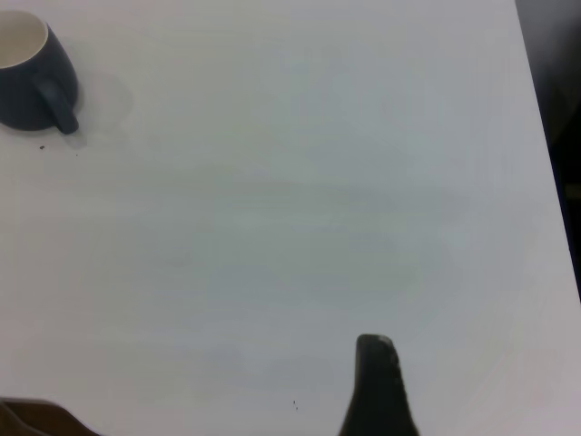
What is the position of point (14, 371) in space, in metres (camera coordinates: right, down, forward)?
(-0.218, 0.120, 0.449)

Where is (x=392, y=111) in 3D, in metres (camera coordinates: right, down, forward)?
(0.114, -0.119, 0.591)

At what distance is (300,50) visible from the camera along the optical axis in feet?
2.067

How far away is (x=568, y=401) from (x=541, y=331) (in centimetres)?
6.0

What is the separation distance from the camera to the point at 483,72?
62.1 cm

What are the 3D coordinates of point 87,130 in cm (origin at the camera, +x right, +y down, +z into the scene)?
(-20.2, -9.4, 56.7)

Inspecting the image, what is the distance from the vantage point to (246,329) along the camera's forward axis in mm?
471

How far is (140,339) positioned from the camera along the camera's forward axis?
0.464 metres

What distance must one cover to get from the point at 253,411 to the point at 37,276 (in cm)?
22.3

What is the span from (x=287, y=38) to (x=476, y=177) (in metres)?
0.265

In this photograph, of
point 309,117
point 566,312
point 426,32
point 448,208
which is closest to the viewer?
point 566,312

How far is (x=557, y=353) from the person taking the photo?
46.9cm

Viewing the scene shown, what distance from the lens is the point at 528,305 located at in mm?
489

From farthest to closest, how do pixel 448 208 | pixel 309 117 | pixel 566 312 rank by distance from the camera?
pixel 309 117 → pixel 448 208 → pixel 566 312

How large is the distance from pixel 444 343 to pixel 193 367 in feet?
0.691

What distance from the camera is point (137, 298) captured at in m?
0.482

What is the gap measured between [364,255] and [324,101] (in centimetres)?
18.6

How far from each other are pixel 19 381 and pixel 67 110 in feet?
0.810

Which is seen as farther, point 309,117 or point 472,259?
point 309,117

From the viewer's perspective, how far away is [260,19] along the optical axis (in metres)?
0.652

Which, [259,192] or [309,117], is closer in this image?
[259,192]

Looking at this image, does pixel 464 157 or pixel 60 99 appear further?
pixel 464 157

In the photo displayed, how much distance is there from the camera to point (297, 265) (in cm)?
50.1
